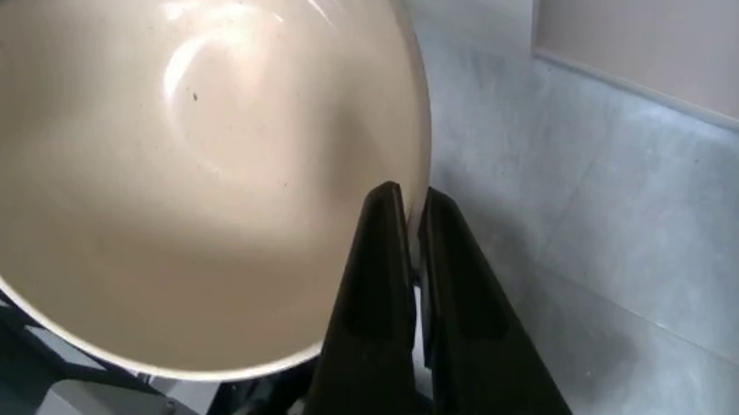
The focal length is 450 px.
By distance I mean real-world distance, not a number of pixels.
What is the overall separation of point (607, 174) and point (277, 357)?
0.590 metres

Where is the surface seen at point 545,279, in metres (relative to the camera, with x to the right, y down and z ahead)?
(0.255, 0.104, 0.647)

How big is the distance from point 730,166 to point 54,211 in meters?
0.699

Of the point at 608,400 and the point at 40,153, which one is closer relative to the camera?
the point at 40,153

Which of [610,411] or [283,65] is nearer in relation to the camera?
[283,65]

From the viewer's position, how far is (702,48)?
1.541 ft

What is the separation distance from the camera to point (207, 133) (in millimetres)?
203

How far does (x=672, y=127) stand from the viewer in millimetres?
583

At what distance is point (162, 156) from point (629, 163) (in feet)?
1.970

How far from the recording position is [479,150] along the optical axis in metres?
0.677

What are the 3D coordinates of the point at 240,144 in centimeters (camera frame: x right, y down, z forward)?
(-5.6, -2.8, 20.0)

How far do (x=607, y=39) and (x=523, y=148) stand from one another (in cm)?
18.9

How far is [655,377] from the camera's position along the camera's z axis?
1.963ft

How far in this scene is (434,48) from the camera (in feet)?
2.293

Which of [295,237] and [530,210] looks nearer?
[295,237]

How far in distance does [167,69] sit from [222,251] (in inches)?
3.28

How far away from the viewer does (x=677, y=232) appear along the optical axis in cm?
58.7

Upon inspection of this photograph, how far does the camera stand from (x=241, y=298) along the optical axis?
18.5cm

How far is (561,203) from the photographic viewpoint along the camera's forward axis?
638mm

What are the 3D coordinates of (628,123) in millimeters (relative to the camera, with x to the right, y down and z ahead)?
(349, -114, 602)

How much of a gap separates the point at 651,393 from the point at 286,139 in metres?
0.650
